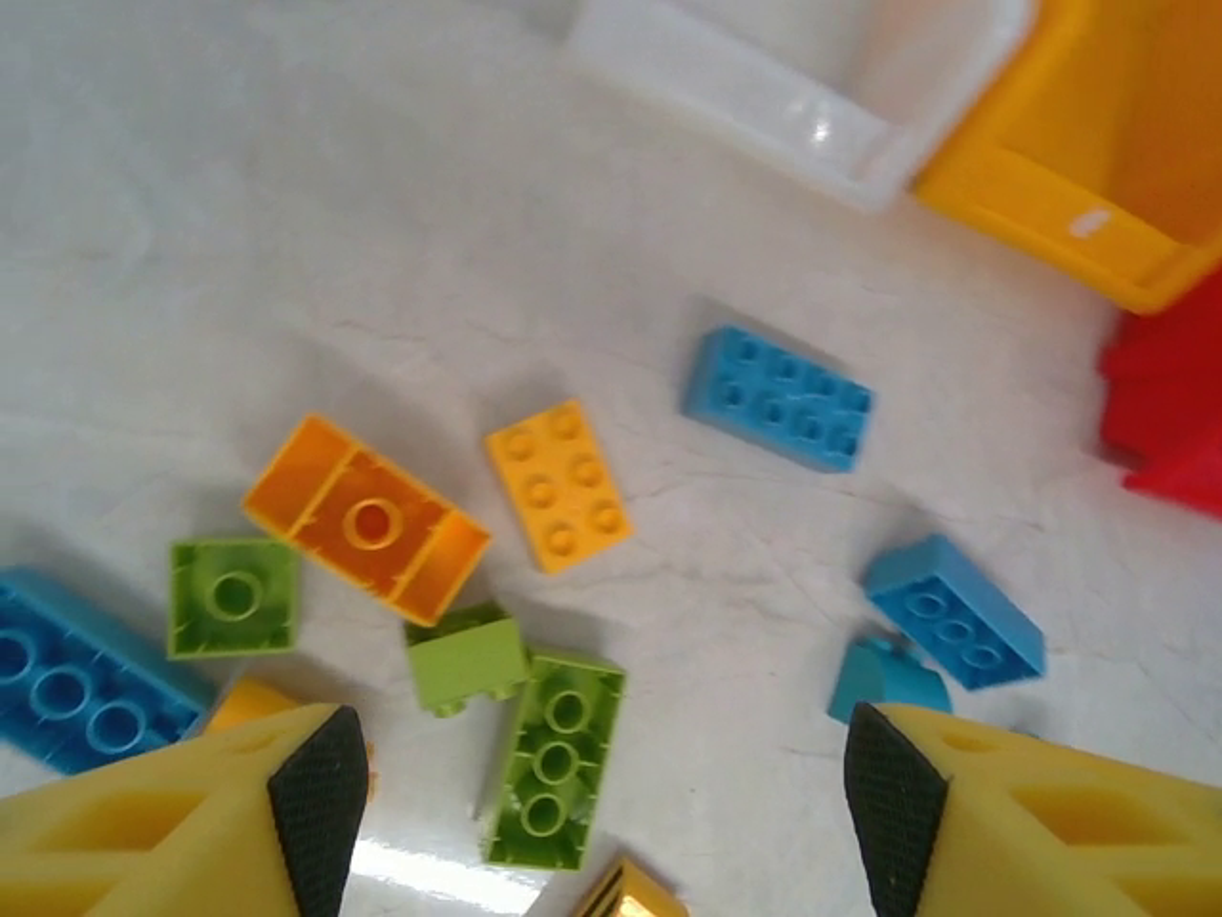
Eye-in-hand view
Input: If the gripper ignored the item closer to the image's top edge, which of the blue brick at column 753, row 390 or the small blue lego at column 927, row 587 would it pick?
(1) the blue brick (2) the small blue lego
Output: 2
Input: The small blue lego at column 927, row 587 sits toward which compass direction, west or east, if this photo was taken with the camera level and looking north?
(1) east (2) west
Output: 1
